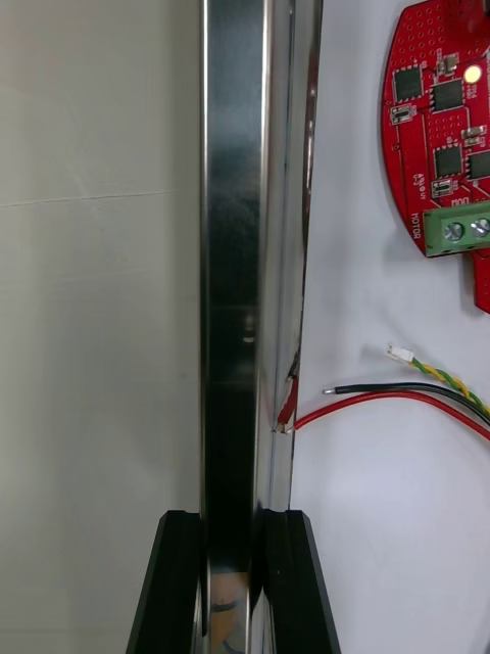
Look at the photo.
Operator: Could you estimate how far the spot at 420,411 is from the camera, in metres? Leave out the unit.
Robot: 0.108
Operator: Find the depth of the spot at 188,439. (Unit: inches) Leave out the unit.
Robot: 4.4
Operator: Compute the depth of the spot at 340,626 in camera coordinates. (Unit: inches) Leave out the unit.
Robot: 5.0
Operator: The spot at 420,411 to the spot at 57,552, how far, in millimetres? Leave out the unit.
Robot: 116
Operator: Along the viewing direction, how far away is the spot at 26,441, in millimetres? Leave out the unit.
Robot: 113
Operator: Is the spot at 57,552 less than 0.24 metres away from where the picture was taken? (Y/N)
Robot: Y.
